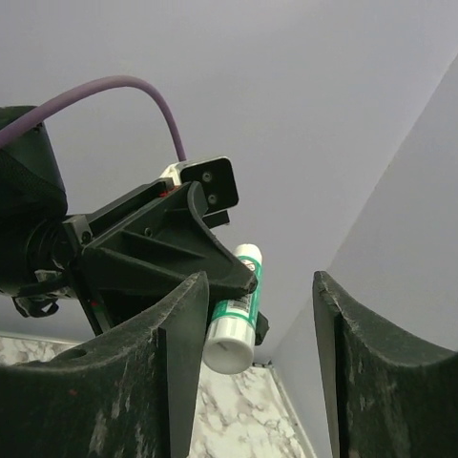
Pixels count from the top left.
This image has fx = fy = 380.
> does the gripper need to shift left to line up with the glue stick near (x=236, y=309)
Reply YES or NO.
YES
